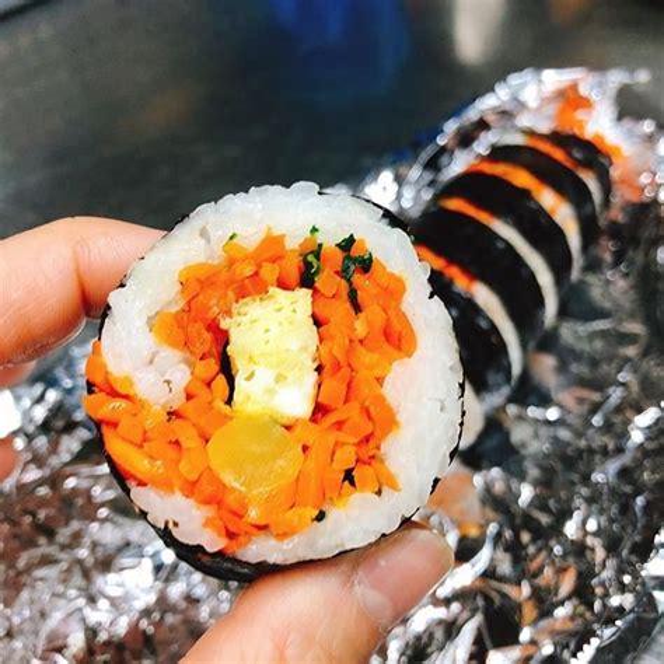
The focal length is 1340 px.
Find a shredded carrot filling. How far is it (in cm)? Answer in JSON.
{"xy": [208, 409], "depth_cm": 16.9}
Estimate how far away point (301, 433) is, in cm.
16.7
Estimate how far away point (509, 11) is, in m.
0.359
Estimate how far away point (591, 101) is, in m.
0.309
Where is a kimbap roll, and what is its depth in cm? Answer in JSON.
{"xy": [276, 381], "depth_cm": 16.8}
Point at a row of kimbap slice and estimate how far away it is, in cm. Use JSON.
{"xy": [510, 247], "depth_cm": 25.8}
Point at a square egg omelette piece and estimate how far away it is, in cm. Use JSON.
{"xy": [273, 355], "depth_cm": 16.9}
